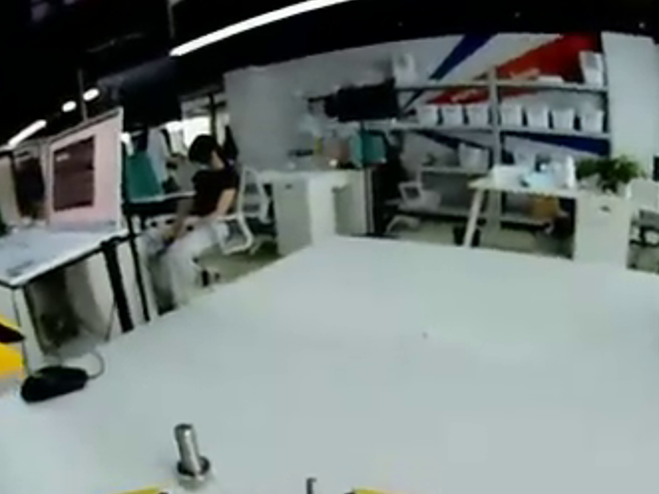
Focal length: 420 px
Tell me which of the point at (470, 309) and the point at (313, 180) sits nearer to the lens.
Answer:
point at (470, 309)
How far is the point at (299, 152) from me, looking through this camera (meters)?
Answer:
6.34
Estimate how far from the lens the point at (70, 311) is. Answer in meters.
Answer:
2.33
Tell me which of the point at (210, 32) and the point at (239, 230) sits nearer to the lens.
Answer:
point at (239, 230)
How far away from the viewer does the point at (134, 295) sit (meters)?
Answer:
2.14
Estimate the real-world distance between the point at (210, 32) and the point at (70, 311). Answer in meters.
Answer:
4.16
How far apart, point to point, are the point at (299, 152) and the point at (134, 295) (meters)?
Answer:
4.58
